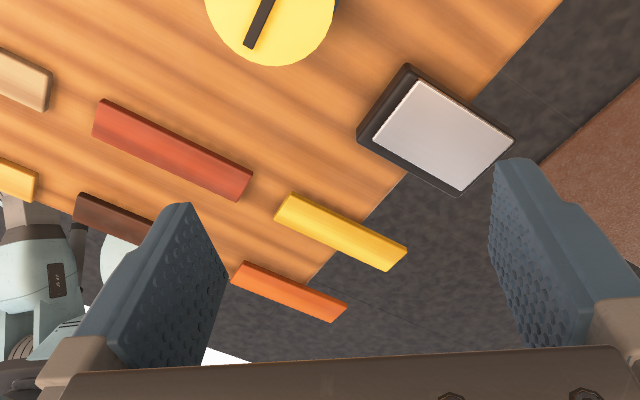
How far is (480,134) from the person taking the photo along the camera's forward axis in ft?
1.23

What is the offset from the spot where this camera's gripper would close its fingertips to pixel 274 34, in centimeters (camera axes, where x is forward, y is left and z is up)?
(13.4, 3.9, 12.3)

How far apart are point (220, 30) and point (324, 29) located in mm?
72

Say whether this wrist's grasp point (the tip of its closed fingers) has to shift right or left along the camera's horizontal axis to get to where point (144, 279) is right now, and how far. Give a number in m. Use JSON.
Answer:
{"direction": "left", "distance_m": 0.054}

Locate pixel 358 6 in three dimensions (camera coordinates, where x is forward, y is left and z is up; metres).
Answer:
(0.347, -0.035, 0.174)

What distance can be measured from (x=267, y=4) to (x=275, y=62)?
0.04m

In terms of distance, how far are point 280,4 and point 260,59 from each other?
40mm

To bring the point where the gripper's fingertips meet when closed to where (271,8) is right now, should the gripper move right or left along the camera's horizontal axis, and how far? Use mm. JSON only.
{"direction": "left", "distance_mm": 39}

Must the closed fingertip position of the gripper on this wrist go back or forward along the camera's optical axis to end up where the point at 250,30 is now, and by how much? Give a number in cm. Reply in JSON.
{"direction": "forward", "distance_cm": 13.1}

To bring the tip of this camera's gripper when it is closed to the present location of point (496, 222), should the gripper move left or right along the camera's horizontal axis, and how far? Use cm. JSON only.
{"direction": "right", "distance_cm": 4.5}

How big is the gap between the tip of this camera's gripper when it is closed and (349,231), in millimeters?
373

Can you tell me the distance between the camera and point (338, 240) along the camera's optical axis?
512 mm

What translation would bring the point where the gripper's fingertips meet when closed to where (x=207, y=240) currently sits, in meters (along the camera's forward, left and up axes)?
(0.004, 0.047, -0.005)

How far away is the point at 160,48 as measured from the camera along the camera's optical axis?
14.99 inches

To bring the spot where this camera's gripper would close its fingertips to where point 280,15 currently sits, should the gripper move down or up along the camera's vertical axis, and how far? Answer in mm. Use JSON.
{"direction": "up", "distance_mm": 132}

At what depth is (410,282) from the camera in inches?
72.92

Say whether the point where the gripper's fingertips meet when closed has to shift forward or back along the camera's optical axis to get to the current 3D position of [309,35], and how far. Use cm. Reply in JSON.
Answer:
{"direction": "forward", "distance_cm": 13.3}

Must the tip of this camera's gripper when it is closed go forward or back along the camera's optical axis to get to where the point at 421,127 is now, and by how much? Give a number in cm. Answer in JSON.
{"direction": "forward", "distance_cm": 24.4}

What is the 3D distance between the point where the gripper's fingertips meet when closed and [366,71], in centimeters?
28.9

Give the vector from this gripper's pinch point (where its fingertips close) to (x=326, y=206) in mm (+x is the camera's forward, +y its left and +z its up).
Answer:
(362, -1, 1)
